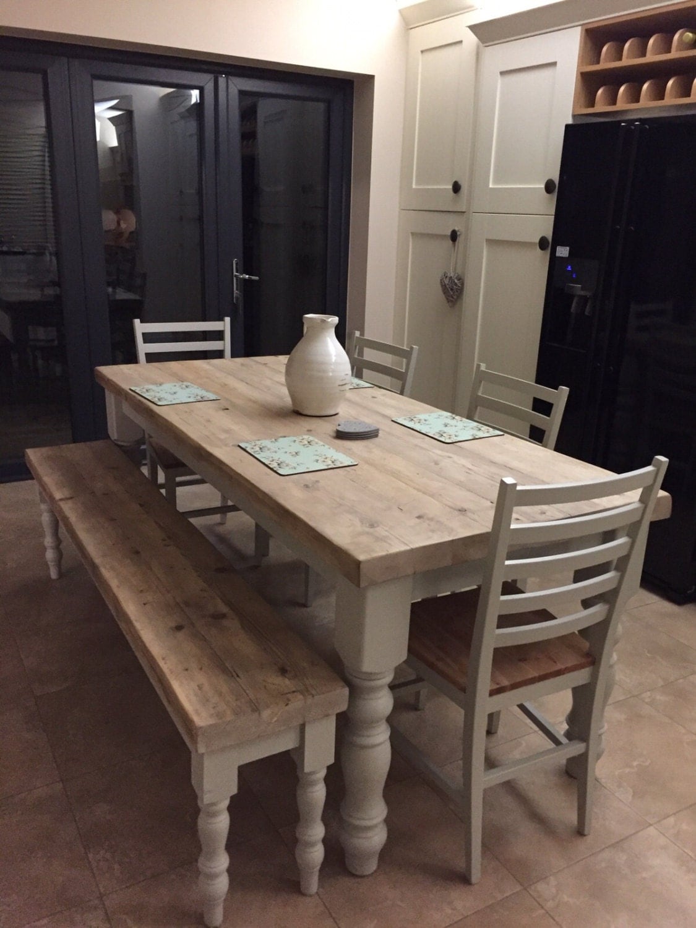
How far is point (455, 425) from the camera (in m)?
2.26
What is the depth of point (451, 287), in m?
3.90
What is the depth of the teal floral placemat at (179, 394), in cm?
249.4
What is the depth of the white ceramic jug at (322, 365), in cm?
218.9
